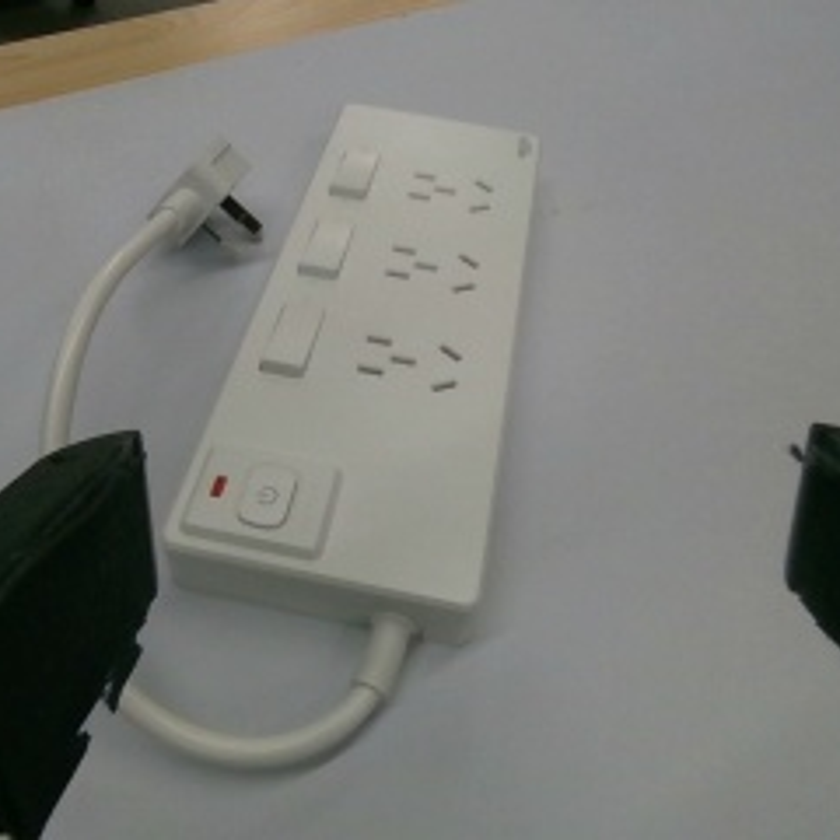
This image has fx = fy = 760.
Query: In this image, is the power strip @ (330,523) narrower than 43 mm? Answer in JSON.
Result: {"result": false}
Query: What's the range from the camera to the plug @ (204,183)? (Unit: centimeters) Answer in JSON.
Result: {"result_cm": 26.9}
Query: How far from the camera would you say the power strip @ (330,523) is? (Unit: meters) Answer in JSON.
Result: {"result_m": 0.205}
